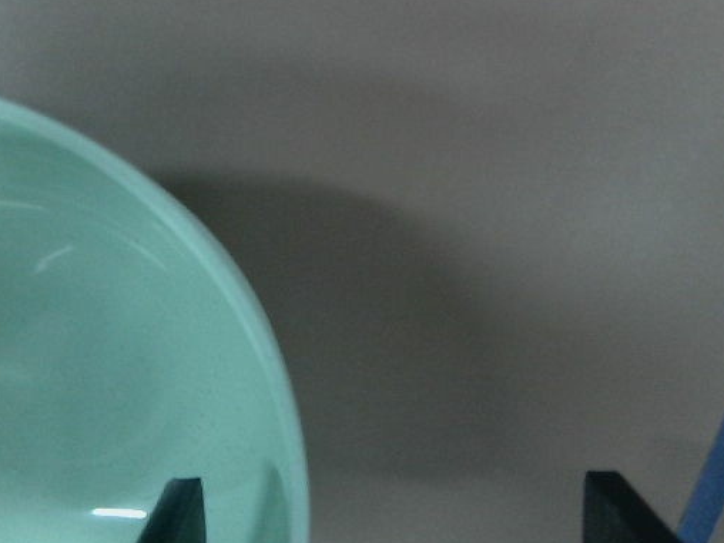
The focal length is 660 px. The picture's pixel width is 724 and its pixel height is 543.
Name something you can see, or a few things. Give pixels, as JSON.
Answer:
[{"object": "green bowl", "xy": [49, 384]}]

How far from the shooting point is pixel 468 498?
0.651ft

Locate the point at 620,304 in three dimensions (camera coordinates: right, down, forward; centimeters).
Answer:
(7.2, 0.9, 18.7)

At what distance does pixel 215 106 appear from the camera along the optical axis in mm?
182

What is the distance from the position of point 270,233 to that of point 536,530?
11.8 centimetres

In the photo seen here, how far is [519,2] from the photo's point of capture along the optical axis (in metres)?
0.175

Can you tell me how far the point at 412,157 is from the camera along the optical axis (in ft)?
0.597

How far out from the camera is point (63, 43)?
0.594 feet

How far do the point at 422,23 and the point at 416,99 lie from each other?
20 millimetres

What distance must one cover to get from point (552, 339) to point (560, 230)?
31mm

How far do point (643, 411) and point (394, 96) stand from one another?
4.48 inches

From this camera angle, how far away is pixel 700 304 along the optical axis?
0.187m

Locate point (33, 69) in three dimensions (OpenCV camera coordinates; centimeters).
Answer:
(-9.3, -5.8, 18.3)

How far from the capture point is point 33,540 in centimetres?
19.2

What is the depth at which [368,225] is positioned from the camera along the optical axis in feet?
0.609
